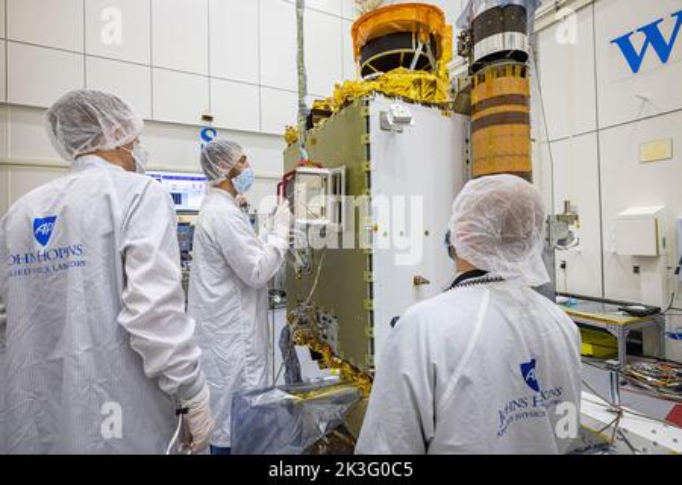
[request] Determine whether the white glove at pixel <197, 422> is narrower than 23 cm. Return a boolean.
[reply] true
